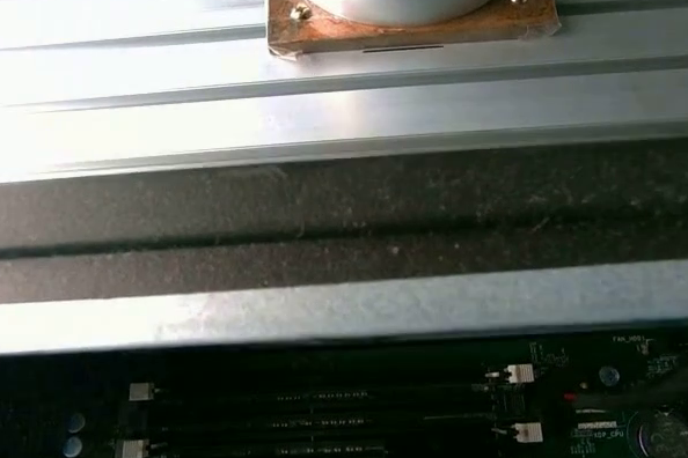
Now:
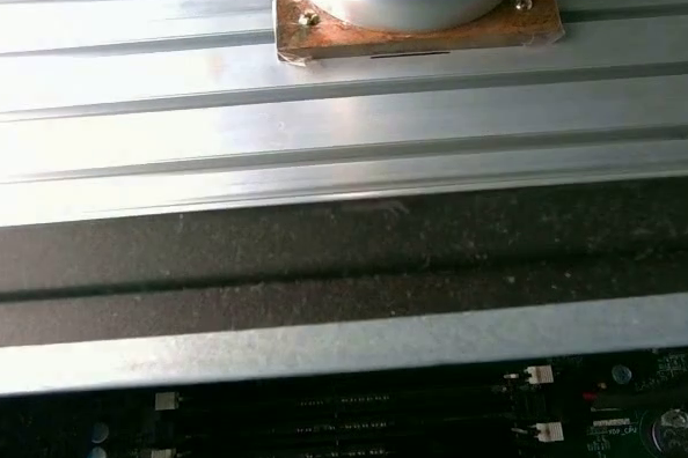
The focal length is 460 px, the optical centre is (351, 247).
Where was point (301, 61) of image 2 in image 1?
[292, 56]
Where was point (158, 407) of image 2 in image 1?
[132, 398]
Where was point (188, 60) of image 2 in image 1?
[181, 55]
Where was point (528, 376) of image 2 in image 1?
[509, 375]
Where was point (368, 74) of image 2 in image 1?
[360, 68]
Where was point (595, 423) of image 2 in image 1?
[580, 426]
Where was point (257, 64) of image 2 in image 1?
[248, 59]
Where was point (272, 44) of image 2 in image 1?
[263, 39]
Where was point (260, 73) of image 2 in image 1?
[251, 67]
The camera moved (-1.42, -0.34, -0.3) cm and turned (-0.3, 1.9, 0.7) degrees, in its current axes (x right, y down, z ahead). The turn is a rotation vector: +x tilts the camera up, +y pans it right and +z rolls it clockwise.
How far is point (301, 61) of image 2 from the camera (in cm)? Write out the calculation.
Match in image 1: (292, 56)
Lens distortion: small
Corrected for the turn = (292, 56) rotated by (0.3, -1.9, -0.7) degrees = (274, 53)
Parallax in x = 274 - 301 = -27 px
Pixels from centre = 274 - 351 = -77 px
Depth = (focal length * move right - pixels from centre * move ahead) / parallax = (460 * (-1.42) - (-77) * (-0.3)) / (-27) = (-653.2 - 23.1) / (-27) = -676.3 / (-27) = 25.0 cm
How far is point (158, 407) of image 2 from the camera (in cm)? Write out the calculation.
Match in image 1: (132, 398)
Lens distortion: small
Corrected for the turn = (132, 398) rotated by (0.3, -1.9, -0.7) degrees = (115, 401)
Parallax in x = 115 - 158 = -43 px
Pixels from centre = 115 - 351 = -236 px
Depth = (focal length * move right - pixels from centre * move ahead) / parallax = (460 * (-1.42) - (-236) * (-0.3)) / (-43) = (-653.2 - 70.8) / (-43) = -724 / (-43) = 16.8 cm
